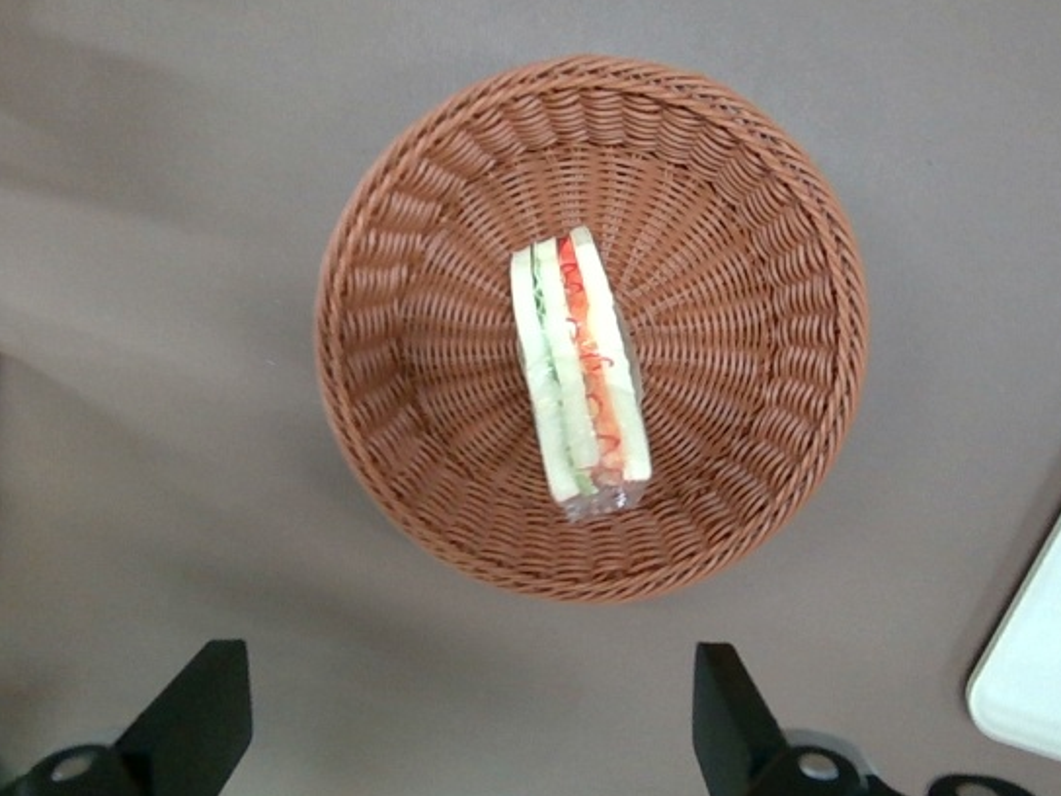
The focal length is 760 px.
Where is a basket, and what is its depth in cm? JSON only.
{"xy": [720, 229], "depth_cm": 42.4}
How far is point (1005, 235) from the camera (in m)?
0.432
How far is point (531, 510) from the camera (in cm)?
46.8
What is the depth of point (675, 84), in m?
0.373
